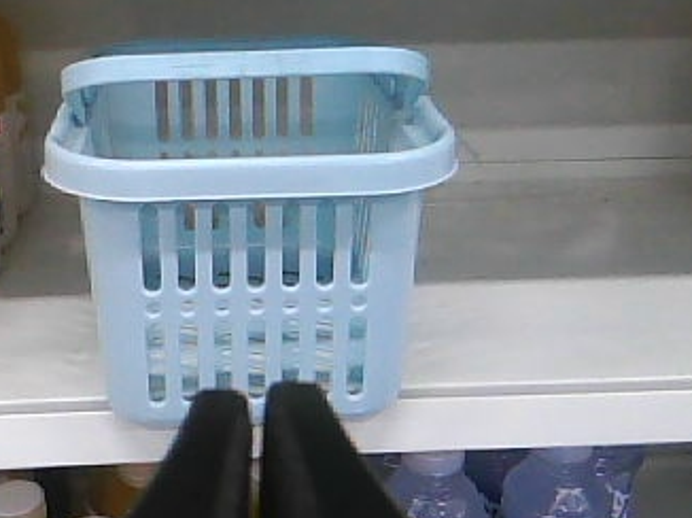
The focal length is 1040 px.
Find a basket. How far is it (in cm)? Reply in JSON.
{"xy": [238, 168], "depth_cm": 46.4}
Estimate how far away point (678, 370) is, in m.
0.59
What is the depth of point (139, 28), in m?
0.84
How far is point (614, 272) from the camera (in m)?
0.72
